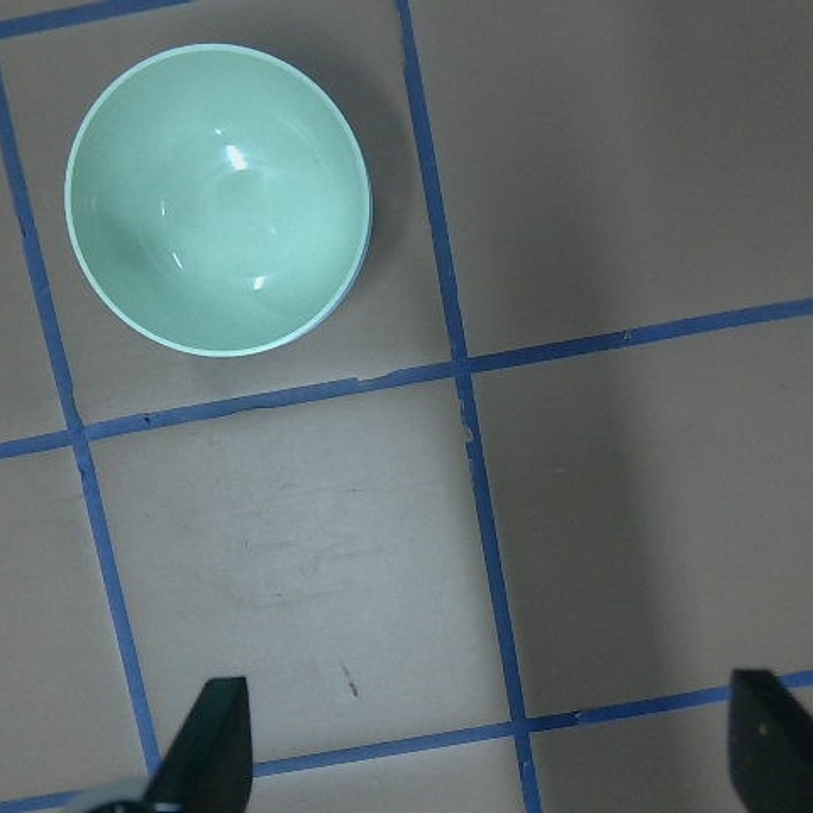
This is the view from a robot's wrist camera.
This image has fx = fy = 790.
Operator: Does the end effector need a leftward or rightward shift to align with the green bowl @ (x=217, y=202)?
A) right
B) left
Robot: B)
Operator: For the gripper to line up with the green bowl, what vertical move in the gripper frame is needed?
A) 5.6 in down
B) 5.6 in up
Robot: B)
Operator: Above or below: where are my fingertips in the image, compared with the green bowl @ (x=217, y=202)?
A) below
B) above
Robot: A)
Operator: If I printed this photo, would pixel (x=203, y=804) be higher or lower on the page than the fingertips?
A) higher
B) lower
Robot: B)
